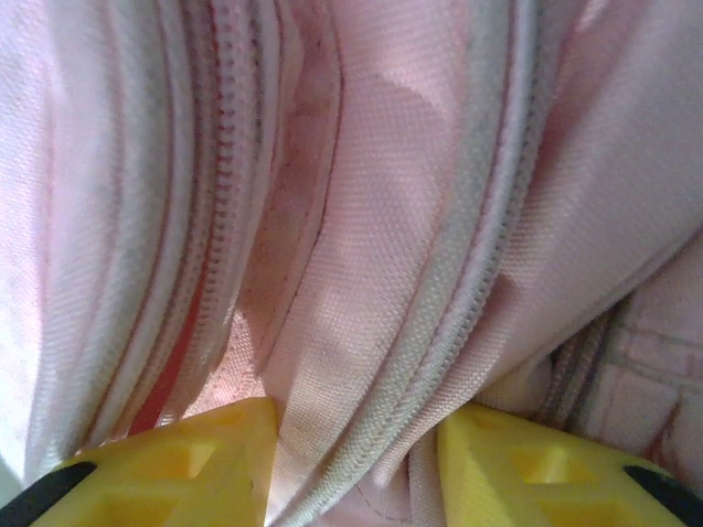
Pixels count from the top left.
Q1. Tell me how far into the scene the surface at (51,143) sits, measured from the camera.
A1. 0.073m.

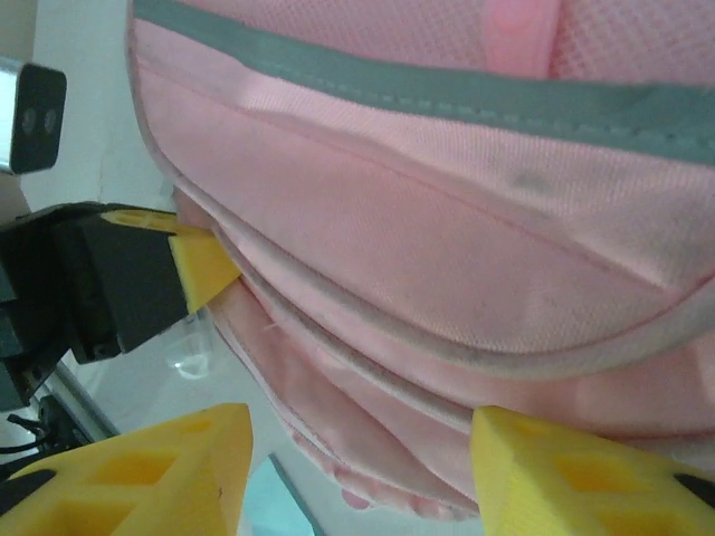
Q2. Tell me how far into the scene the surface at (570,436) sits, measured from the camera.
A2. 0.075m.

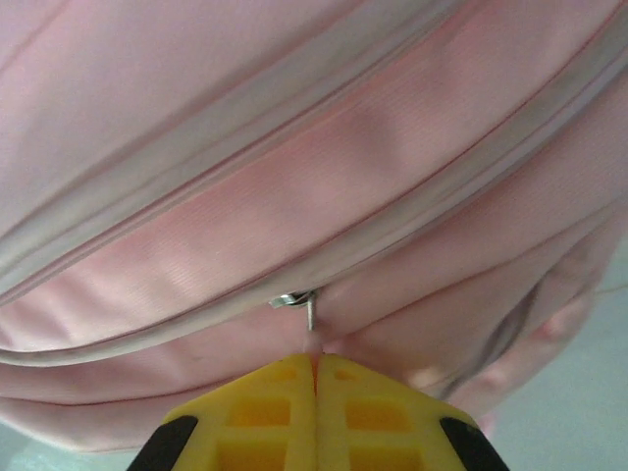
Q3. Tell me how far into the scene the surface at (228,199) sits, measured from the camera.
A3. 0.084m.

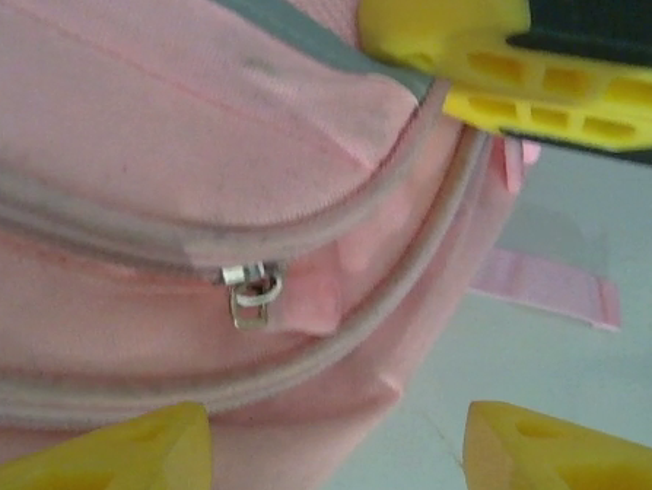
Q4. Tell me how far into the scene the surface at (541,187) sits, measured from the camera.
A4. 0.301m.

